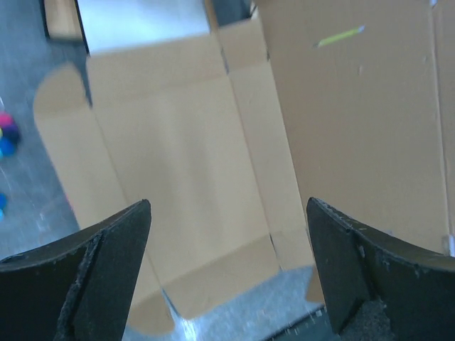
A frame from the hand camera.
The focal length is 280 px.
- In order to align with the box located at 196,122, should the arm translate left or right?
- left
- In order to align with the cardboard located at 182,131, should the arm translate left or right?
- left
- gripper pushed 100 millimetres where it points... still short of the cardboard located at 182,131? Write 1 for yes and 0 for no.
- 1
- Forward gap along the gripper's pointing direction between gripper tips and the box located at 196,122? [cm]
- 24.8 centimetres
